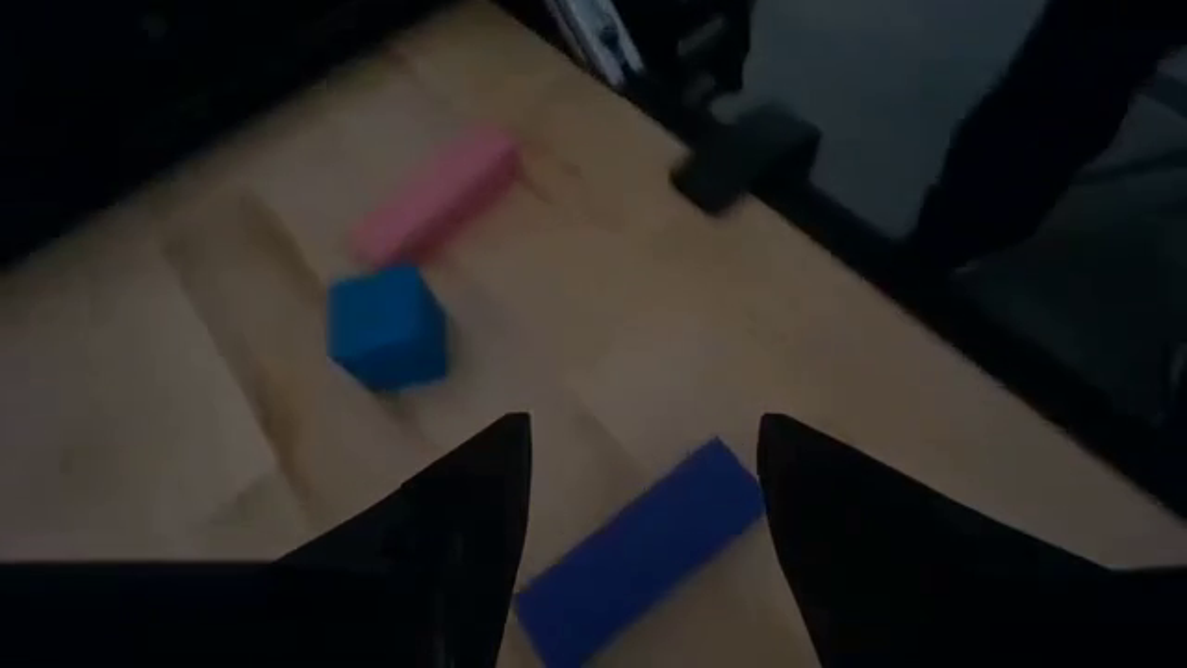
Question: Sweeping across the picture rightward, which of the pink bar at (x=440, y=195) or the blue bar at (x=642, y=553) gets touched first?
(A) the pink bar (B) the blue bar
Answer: A

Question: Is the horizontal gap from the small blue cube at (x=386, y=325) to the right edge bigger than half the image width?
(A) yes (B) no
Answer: A

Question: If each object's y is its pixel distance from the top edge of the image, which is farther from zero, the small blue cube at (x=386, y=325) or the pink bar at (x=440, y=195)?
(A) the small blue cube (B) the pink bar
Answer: A

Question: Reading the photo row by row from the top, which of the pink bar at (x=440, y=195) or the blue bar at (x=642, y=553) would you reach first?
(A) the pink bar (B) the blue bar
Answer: A

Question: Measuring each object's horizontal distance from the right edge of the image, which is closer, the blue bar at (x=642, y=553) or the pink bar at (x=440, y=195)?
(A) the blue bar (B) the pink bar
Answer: A

